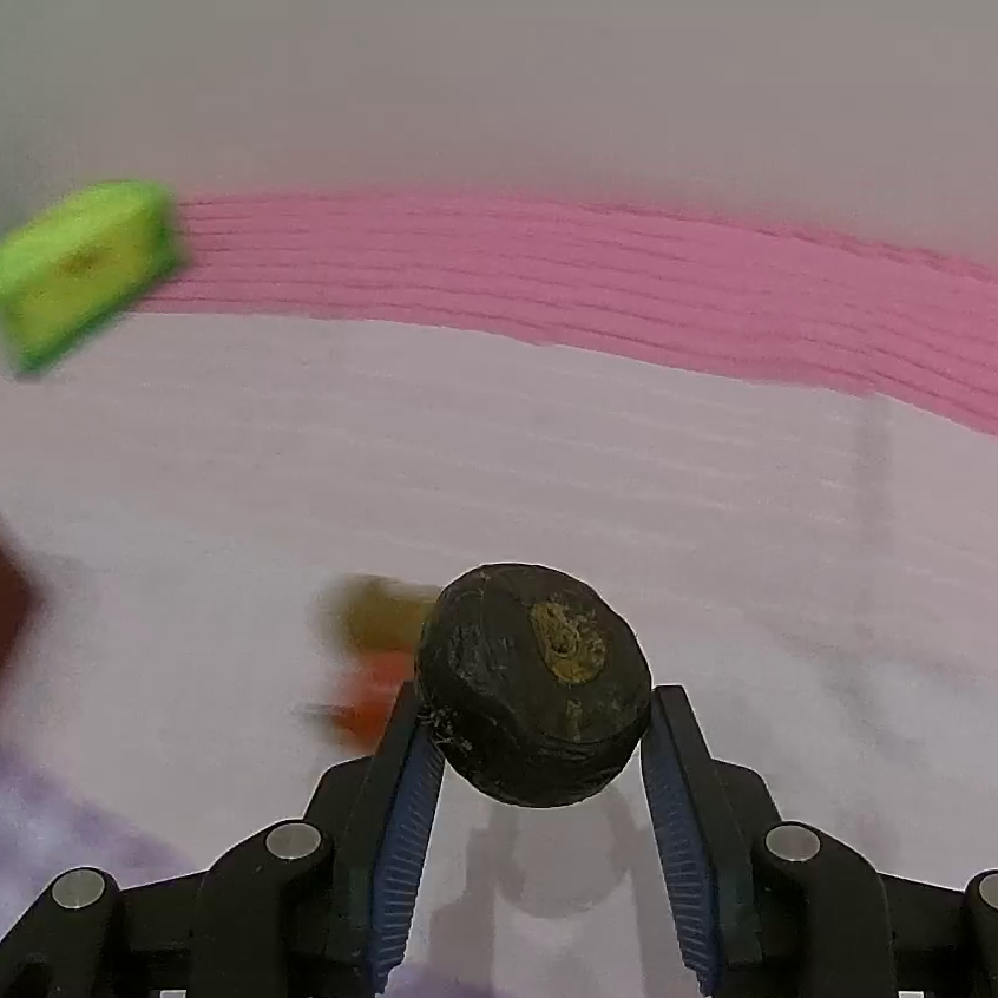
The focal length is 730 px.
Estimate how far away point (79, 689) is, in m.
0.21
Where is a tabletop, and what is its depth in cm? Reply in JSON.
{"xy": [891, 662], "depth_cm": 19.8}
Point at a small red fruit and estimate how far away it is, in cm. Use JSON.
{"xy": [366, 703], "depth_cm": 17.6}
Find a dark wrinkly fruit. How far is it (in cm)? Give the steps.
Location: (531, 685)
Edge pixels: (438, 594), (619, 774)
Apparent size = √((619 - 438)² + (774 - 594)²) = 255 px
Actual size ≈ 4.0 cm
Depth = focal length × actual size / apparent size = 730 × 4.0 / 255 = 11.5 cm
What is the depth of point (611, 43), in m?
0.33
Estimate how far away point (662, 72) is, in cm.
33.8
